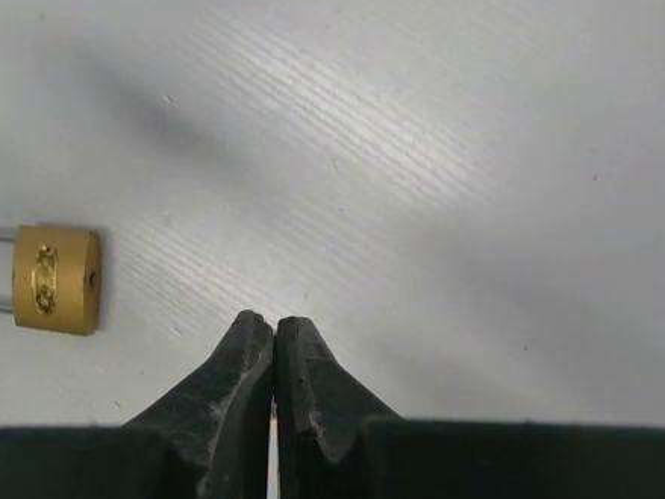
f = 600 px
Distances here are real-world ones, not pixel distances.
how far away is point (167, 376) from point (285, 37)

About 18.8 centimeters.

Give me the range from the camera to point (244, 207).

About 30.4 centimeters.

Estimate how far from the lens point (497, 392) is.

About 29.0 centimeters.

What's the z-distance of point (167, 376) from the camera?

About 31.6 centimeters.

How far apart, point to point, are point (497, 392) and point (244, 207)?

About 15.4 centimeters.

